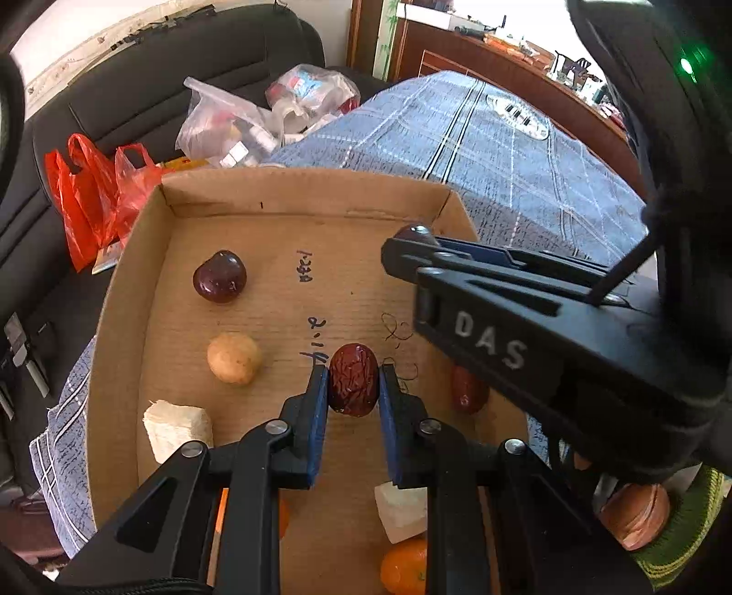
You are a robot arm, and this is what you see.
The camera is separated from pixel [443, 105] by 12.2 in.
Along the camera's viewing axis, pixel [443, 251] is 4.2 in out.
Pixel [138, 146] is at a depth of 16.6 in.
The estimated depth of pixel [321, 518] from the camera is 4.2 in.
